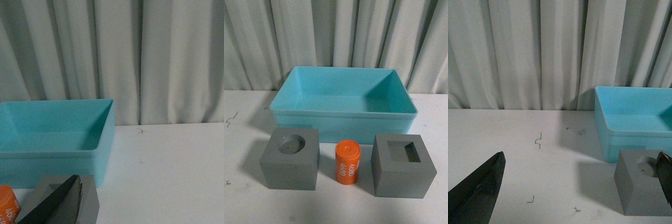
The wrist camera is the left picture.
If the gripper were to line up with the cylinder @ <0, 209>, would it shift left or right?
left
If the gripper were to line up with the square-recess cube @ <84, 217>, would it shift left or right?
left
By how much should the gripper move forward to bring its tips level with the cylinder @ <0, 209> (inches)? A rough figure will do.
roughly 6 inches
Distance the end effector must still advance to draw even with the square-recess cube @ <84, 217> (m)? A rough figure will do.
roughly 0.13 metres
